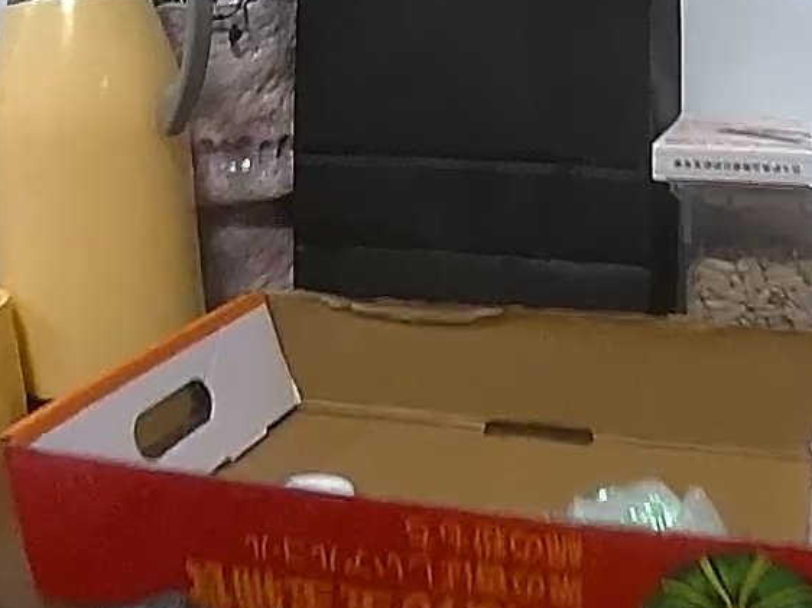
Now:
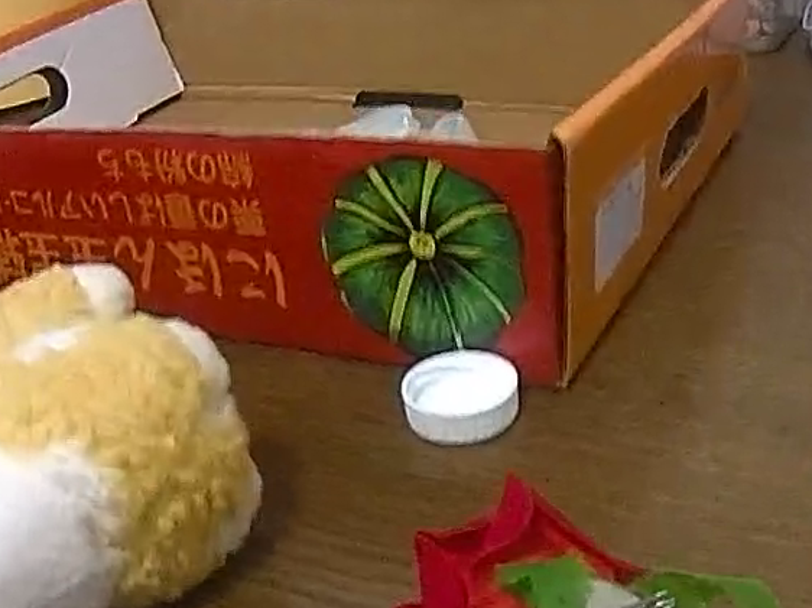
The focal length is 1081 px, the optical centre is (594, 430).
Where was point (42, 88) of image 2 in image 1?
[190, 402]
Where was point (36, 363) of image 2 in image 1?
out of view
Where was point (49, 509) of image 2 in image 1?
out of view
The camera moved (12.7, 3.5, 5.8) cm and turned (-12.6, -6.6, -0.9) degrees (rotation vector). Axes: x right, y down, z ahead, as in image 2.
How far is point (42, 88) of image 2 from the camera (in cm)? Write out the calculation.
Match in image 1: (190, 402)
Lens distortion: too large to triangulate
Depth by eye ≈ 45.5 cm
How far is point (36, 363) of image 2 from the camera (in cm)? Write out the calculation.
Match in image 1: out of view, so can't triangulate
Depth by eye ≈ 20.3 cm
